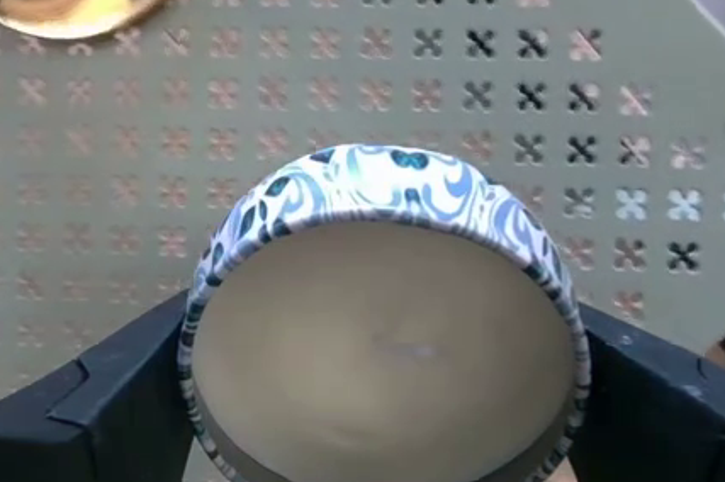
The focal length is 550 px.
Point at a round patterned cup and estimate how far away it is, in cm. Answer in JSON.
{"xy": [387, 331], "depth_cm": 8.1}
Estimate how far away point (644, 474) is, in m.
0.072
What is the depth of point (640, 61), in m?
0.118
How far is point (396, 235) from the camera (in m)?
0.076
